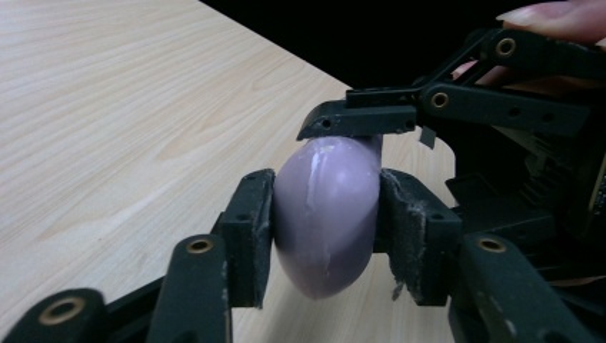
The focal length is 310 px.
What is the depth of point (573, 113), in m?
0.10
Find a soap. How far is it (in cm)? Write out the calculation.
Pixel: (326, 215)
Opposite edges: (328, 137), (328, 296)
Size in the image = 296 - 137 = 159 px
Real size ≈ 4.5 cm
Distance from the camera = focal length × real size / size in the image = 310 × 4.5 / 159 = 8.8 cm
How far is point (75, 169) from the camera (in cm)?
20.4
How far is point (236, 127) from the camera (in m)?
0.29
